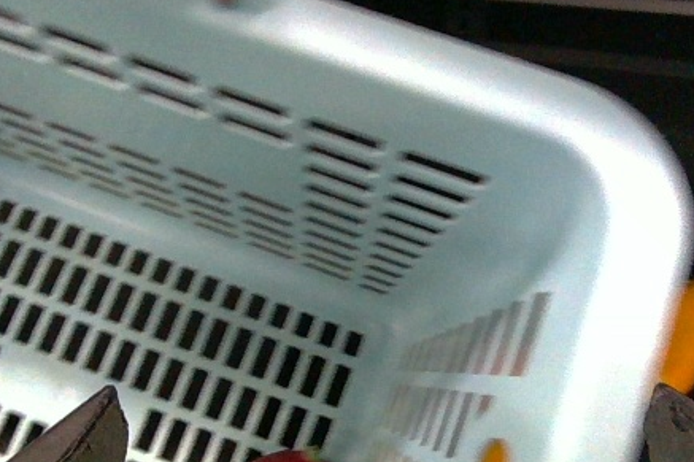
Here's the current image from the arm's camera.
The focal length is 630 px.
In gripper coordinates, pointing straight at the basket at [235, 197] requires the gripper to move down.
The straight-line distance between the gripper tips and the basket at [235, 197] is 182 millimeters.
